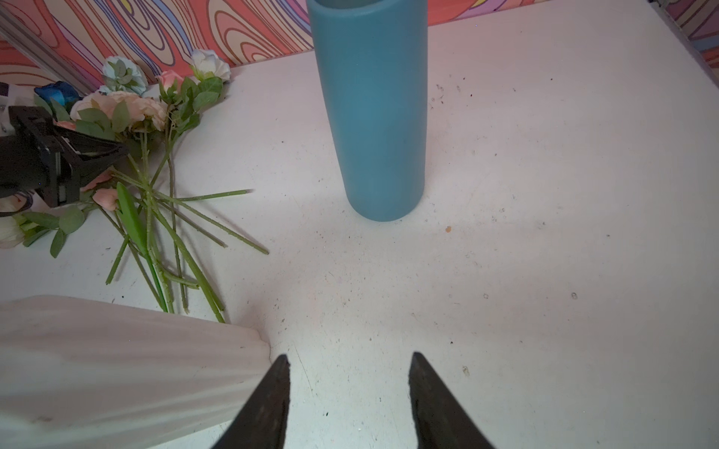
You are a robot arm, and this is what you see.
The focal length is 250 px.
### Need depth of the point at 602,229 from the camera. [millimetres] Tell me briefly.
Roughly 264 millimeters from the viewpoint.

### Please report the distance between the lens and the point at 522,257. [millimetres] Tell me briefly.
270 millimeters from the camera.

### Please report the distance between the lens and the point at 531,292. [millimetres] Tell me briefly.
Its depth is about 254 millimeters.

